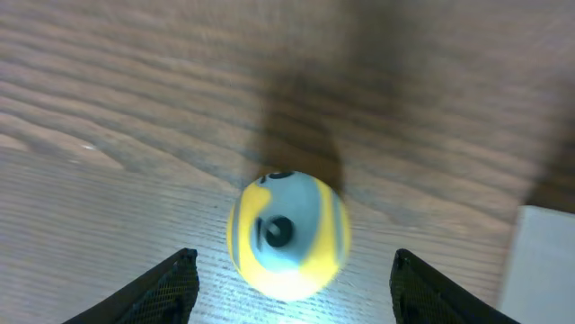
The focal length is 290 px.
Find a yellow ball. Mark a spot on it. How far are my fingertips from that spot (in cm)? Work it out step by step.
Where the fingertips would meet: pixel (286, 265), depth ≈ 9.5 cm
Yellow ball: pixel (288, 224), depth ≈ 11.8 cm
Ahead = object depth − fingertip depth = 11.8 − 9.5 = 2.3 cm
Right of the fingertips ≈ 0.1 cm
Down from the fingertips ≈ -0.9 cm
Straight-line distance = √(ahead² + right² + down²) = √(2.3² + 0.1² + (-0.9)²) = 2.5 cm
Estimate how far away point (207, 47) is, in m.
0.17
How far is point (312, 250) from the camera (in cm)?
11.5
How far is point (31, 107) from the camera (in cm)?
17.7
